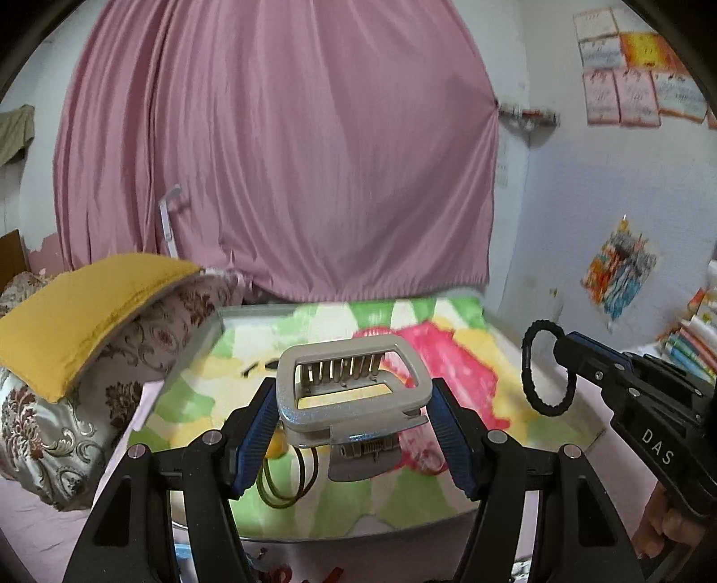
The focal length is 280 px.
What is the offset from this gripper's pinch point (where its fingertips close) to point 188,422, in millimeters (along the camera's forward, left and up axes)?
(49, 132, -53)

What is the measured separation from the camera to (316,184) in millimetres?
1050

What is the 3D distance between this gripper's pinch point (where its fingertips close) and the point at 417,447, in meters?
0.098

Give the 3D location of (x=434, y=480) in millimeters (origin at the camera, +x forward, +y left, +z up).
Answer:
(159, -55, -115)

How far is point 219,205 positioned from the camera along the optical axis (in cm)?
105.0

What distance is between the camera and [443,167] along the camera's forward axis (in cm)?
105.4

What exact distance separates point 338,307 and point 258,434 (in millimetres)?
247

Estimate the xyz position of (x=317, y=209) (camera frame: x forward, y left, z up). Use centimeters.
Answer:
(110.8, 15.7, 43.7)

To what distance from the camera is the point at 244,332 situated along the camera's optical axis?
0.991 ft

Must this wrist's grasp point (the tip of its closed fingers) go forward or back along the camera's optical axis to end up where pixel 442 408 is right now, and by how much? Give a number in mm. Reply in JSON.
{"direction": "back", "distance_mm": 35}

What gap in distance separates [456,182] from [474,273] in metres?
0.479

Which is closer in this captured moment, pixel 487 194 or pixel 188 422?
pixel 188 422

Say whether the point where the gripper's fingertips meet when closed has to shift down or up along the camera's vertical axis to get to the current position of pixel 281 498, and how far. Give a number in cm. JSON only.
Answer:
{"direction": "down", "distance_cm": 8.3}

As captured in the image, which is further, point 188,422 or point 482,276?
point 482,276

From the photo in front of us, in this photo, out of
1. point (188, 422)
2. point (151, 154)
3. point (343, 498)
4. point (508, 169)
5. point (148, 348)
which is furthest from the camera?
point (508, 169)

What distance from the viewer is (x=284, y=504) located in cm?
13.8

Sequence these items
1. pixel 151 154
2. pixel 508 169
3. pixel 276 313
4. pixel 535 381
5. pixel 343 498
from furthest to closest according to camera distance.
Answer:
pixel 508 169
pixel 151 154
pixel 276 313
pixel 535 381
pixel 343 498

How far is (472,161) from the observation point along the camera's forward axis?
1064 millimetres

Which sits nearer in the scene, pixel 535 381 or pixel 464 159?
pixel 535 381

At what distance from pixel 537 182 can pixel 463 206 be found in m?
0.468

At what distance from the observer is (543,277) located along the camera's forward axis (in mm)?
1115

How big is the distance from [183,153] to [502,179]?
154.0 centimetres

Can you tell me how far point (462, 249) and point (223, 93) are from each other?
1334 mm

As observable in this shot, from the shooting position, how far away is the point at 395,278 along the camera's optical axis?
50.92 inches

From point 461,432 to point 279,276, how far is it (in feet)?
4.135

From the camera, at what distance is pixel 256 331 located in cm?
30.5

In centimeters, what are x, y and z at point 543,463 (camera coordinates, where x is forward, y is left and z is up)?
(6.1, -5.8, -4.7)
